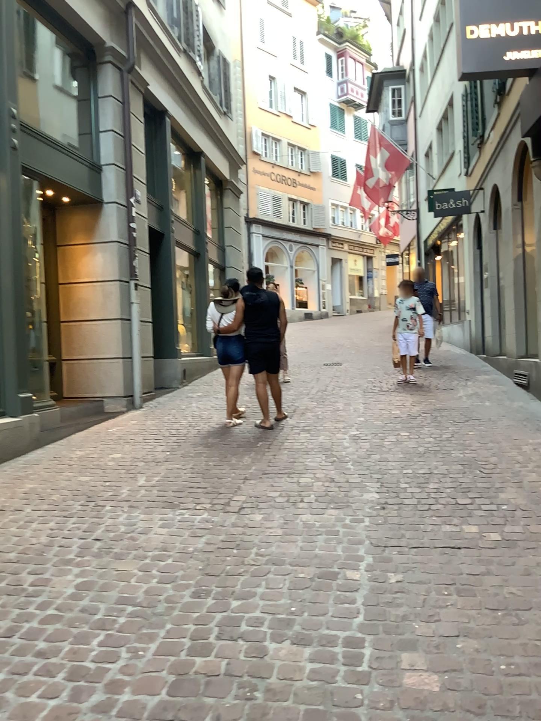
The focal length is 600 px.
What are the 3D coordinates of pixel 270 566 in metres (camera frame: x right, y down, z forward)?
(0.01, 1.04, 2.92)

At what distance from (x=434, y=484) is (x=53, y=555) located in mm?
2408

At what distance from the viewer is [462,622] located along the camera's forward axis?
2322mm

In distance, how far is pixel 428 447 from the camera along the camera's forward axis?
4.92 metres

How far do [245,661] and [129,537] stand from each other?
140cm

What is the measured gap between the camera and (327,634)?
7.54ft

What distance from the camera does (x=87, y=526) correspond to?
3.56m

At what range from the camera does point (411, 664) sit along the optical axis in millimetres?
2082

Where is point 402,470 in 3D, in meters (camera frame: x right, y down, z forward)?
(0.98, 0.86, 4.39)

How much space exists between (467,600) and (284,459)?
8.17 feet

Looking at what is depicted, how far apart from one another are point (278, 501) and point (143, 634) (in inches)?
63.3

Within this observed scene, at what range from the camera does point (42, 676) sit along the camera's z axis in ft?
7.03

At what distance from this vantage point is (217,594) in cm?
266

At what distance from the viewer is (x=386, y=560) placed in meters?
2.92

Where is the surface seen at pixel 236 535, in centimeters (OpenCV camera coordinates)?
(-18, 102, 334)

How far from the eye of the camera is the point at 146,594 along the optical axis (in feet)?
8.85
